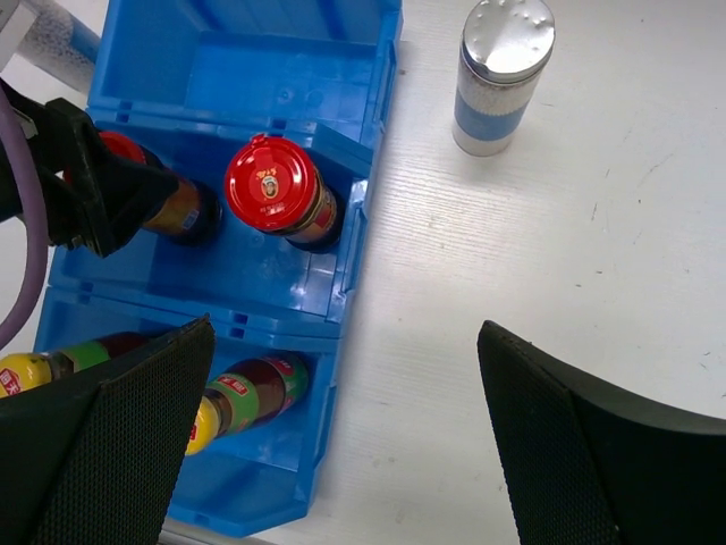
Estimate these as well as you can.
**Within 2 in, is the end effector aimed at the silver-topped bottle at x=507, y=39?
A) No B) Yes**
A

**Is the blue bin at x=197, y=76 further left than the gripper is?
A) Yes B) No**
A

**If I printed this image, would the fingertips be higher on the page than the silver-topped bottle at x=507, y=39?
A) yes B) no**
B

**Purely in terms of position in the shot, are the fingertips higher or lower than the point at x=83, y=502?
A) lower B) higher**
B

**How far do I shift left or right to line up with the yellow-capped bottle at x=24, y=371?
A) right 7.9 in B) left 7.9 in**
B

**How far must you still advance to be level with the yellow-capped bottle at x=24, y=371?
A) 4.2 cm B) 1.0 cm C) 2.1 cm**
A

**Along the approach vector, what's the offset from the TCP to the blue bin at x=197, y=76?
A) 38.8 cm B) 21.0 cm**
A

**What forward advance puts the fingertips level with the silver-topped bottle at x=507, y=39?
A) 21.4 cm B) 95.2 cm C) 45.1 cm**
A

